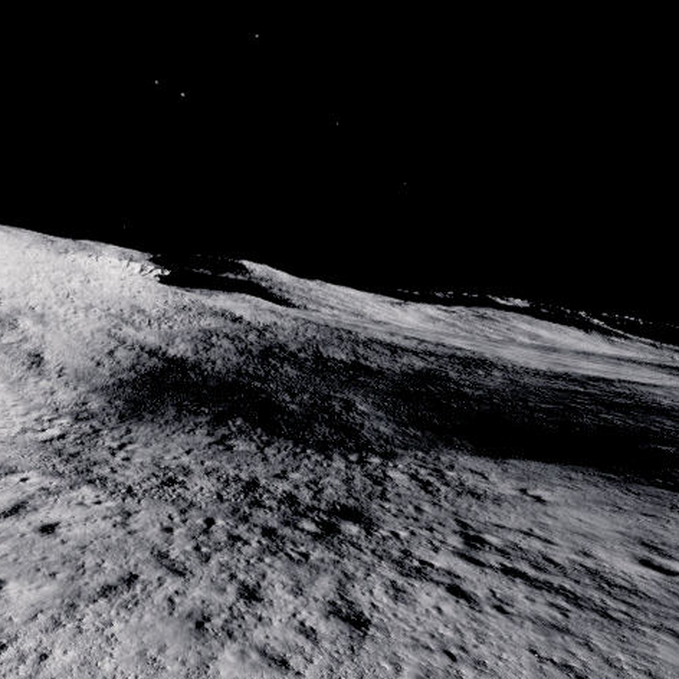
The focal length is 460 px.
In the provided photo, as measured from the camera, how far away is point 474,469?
90.1 ft

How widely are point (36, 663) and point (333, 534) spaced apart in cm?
963

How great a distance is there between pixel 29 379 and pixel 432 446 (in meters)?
36.7

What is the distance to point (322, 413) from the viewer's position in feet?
132

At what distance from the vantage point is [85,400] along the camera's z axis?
40.2m

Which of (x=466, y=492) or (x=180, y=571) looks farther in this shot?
(x=466, y=492)

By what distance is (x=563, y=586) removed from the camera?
1222 cm

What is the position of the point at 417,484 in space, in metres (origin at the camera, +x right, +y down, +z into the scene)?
(3.70, 6.96, 23.54)

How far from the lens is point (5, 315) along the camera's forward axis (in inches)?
2044

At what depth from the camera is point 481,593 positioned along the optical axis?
37.3ft

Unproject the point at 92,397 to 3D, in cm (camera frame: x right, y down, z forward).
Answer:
(-2279, 534, 4132)

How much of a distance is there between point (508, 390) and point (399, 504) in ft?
113

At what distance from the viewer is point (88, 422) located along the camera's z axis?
3399 centimetres

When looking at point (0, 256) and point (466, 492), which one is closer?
point (466, 492)

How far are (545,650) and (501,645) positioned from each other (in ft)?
2.48

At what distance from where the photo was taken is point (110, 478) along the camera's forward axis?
65.8 ft

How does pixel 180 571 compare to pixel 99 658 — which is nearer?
pixel 99 658

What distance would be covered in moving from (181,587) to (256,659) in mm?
3125

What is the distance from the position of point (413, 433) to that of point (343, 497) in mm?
16376

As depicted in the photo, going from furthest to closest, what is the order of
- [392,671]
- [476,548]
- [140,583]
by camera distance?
[476,548], [140,583], [392,671]

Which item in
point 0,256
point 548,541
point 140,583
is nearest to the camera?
point 140,583

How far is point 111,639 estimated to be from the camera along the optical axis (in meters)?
7.46

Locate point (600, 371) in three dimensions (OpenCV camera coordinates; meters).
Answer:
(41.54, 4.89, 78.27)
